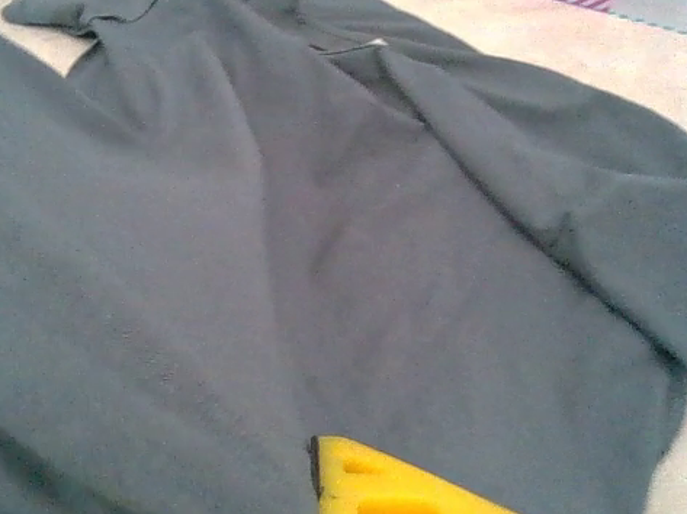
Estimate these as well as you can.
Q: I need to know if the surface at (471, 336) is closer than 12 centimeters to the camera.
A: No
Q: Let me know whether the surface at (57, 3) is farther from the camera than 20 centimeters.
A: Yes
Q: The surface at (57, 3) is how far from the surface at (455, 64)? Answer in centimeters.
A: About 35.0 centimeters, straight-line.
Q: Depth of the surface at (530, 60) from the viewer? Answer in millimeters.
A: Somewhere near 459 millimeters.
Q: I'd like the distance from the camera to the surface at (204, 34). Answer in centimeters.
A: 44.4 centimeters or so.
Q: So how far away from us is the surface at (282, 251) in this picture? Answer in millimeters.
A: It's roughly 326 millimeters from the lens.
